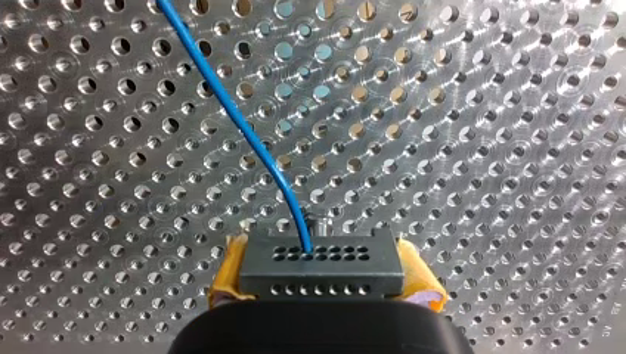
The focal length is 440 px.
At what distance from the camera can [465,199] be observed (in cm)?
26.3

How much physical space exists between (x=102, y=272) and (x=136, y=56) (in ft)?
0.453

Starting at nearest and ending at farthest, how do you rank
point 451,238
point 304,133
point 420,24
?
point 420,24 → point 304,133 → point 451,238

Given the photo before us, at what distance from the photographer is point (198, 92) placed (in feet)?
0.763

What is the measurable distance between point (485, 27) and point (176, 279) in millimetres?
230

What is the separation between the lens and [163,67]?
0.744ft

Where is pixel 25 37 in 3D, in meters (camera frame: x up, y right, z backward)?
(0.075, -0.142, -0.219)

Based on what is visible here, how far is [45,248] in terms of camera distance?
271mm

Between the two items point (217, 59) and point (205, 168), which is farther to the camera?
point (205, 168)

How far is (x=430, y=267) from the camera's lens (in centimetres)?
28.4

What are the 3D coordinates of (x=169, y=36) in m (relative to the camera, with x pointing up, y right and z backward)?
(0.076, -0.072, -0.220)

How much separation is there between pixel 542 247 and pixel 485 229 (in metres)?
0.040

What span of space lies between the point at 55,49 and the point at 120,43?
0.032 metres

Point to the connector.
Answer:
(321, 264)

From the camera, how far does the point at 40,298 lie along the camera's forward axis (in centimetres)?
28.8

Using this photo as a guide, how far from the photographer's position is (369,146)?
248 mm

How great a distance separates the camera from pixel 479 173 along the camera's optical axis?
0.840 feet

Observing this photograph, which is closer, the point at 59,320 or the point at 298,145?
the point at 298,145
